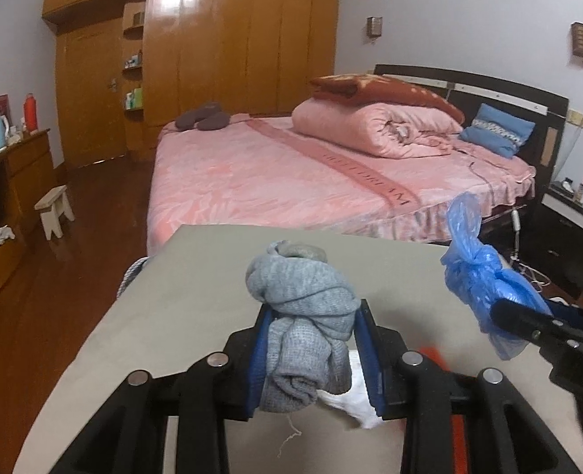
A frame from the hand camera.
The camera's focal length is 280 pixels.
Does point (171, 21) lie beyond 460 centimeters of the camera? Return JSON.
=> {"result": false}
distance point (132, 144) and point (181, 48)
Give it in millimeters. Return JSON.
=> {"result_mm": 1224}
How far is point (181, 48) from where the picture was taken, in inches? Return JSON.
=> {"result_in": 87.1}
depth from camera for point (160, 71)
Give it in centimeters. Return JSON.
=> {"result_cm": 225.8}
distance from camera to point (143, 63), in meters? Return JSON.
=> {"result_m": 2.124}
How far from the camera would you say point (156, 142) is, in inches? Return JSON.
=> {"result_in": 104.0}
